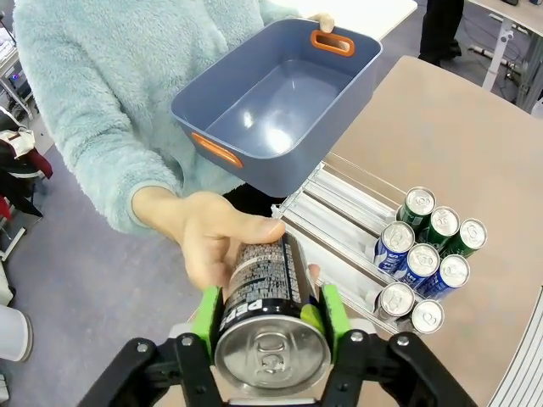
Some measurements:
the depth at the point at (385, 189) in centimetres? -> Estimated at 62.8 centimeters.
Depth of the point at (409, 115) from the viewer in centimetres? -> It's roughly 71.0 centimeters from the lens.
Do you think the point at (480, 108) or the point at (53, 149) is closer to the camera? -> Closer: the point at (480, 108)
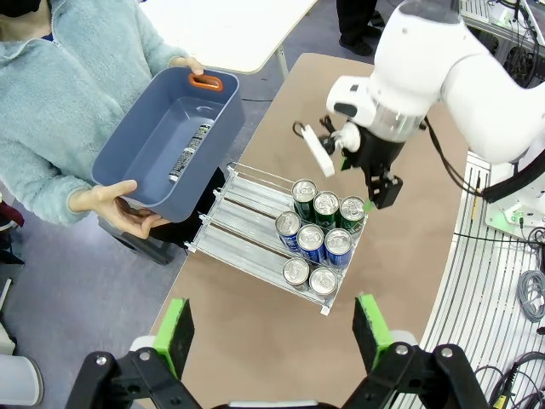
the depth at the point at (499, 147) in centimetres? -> Estimated at 26.4 centimeters.
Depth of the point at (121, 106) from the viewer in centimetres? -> It's roughly 57.4 centimeters from the lens.
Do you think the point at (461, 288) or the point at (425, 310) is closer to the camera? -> Closer: the point at (425, 310)
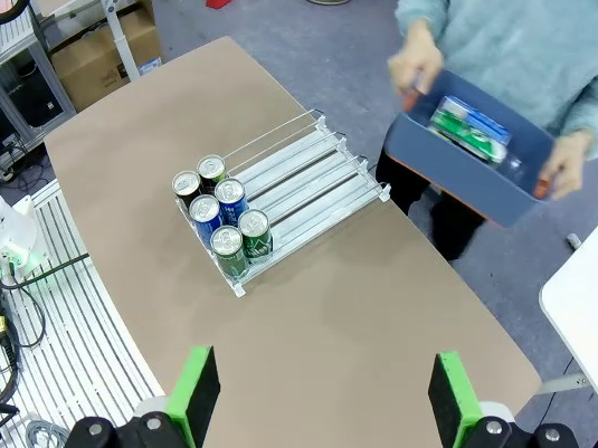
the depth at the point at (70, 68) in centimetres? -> Estimated at 173.8 centimeters.
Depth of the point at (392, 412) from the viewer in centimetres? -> It's roughly 65.1 centimeters from the lens.
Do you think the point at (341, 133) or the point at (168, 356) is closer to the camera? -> Closer: the point at (168, 356)
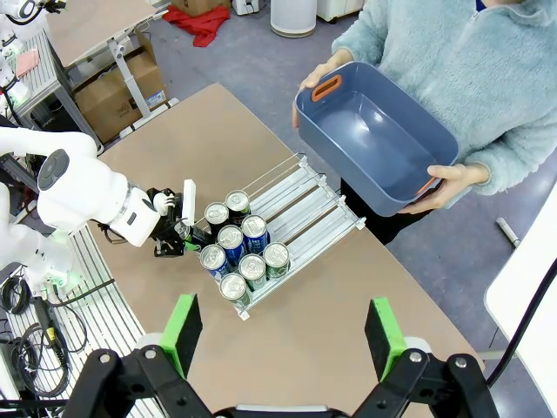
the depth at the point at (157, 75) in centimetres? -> Estimated at 183.4 centimeters.
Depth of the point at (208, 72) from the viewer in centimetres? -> It's roughly 219.5 centimeters from the lens.
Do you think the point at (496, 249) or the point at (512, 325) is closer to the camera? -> Closer: the point at (512, 325)
